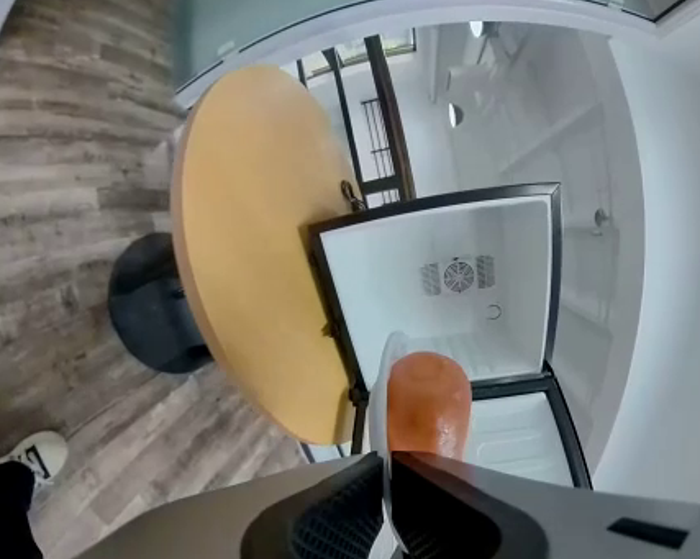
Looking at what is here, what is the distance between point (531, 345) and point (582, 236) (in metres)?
3.13

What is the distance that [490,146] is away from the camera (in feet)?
11.37

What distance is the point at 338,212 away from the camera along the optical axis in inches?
29.14

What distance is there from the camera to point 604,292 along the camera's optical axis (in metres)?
1.97

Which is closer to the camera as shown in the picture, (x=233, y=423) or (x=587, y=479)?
(x=587, y=479)

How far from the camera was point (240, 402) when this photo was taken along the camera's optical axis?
1.09 meters

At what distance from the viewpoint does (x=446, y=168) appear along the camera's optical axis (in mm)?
3771

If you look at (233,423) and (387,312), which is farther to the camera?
(233,423)

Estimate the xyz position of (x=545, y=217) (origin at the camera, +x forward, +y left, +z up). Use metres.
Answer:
(0.363, -0.337, 0.126)

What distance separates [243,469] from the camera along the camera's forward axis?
3.098 feet

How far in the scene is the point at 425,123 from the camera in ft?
12.27

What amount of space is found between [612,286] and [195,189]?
133.46 inches

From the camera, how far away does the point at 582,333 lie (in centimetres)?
224.1

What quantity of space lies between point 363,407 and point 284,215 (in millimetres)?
420

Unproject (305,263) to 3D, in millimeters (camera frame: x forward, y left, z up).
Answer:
(496, 87, 33)

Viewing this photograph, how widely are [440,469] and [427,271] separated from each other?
24.05 inches

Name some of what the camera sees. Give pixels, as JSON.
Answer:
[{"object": "food", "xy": [427, 400]}, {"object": "plate", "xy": [377, 404]}]

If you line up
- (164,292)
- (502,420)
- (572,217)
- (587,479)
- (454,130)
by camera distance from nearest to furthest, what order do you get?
1. (587,479)
2. (502,420)
3. (164,292)
4. (572,217)
5. (454,130)
